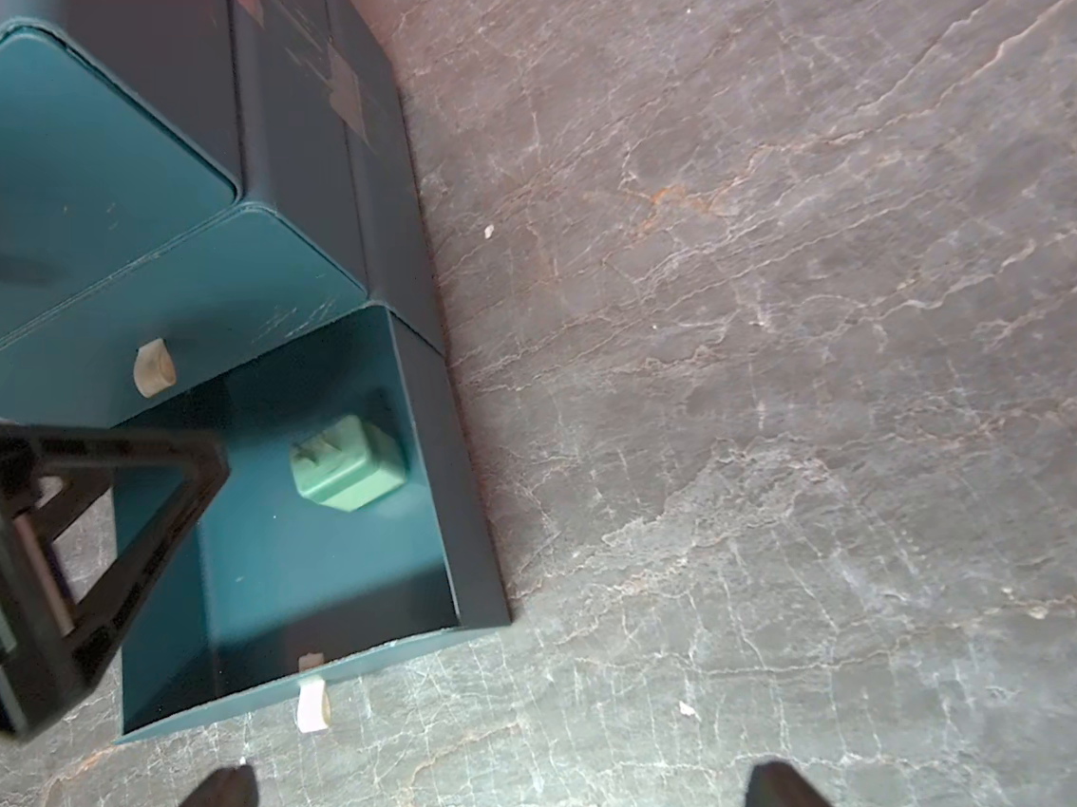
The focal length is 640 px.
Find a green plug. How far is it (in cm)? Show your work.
Position in the image: (346, 477)
Endpoints: (326, 426), (368, 504)
Span in pixels = sqrt((368 - 326)^2 + (504 - 426)^2) = 89 px
Actual span ≈ 4.4 cm
Depth = focal length * actual span / span in pixels = 640 * 4.4 / 89 = 31.6 cm
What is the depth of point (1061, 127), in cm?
25.9
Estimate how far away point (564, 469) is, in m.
0.310
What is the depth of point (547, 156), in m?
0.356
